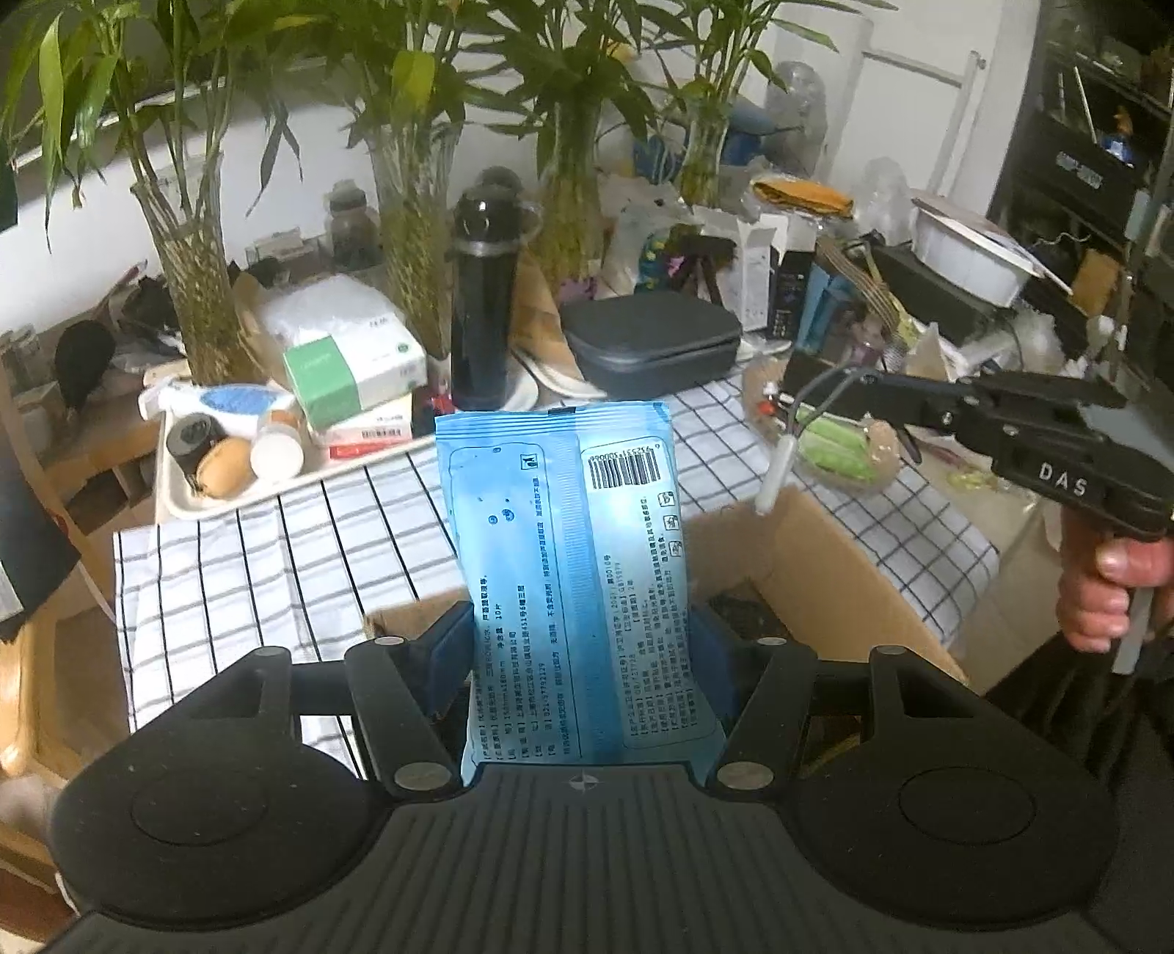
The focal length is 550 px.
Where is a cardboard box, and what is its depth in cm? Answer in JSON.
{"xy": [797, 558], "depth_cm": 32.9}
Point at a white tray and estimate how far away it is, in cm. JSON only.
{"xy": [185, 505], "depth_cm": 44.2}
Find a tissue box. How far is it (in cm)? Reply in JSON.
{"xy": [348, 372], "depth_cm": 48.9}
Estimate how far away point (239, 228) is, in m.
0.836
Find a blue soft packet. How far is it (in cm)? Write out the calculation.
Position in the image: (564, 511)
Edge pixels: (474, 604), (687, 587)
Size in the image = sqrt((687 - 474)**2 + (604 - 587)**2) = 214 px
Physical size ~ 5.8 cm
Depth = focal length * physical size / size in the image = 550 * 5.8 / 214 = 14.9 cm
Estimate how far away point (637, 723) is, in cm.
13.2
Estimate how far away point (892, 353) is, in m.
0.675
